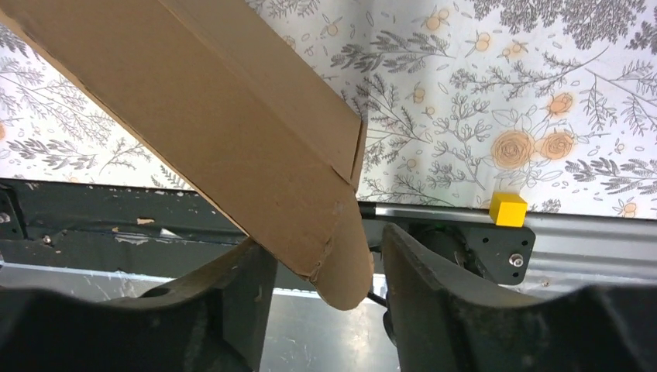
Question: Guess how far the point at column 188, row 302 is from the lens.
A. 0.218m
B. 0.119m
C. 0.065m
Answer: C

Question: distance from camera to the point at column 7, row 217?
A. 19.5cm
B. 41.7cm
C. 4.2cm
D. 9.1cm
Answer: B

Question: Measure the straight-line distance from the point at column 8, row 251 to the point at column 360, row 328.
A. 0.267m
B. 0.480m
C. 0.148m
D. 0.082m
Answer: B

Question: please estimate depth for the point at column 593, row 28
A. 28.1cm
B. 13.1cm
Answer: A

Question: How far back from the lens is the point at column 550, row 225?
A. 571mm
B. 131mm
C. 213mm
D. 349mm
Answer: D

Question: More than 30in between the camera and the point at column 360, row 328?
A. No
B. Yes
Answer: A

